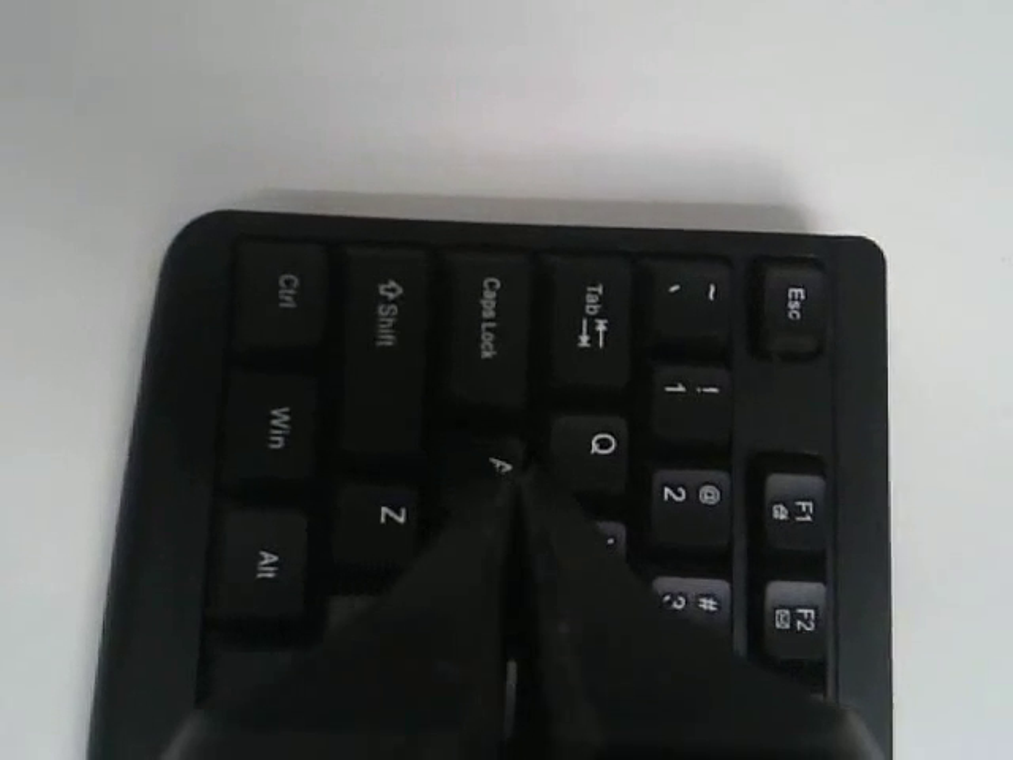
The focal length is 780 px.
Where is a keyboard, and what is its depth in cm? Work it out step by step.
Position in the image: (690, 376)
Edge pixels: (125, 486), (887, 486)
Span in pixels = 887 − 125 = 762 px
True span ≈ 14.2 cm
Depth = focal length × true span / span in pixels = 780 × 14.2 / 762 = 14.5 cm
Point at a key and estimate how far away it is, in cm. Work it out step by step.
Position in the image: (385, 277)
Edge pixels: (384, 453), (387, 249)
Span in pixels = √((387 − 384)² + (453 − 249)²) = 204 px
True span ≈ 3.8 cm
Depth = focal length × true span / span in pixels = 780 × 3.8 / 204 = 14.5 cm
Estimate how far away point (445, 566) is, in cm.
8.5
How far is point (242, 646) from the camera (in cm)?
13.8
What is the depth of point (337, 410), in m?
0.143
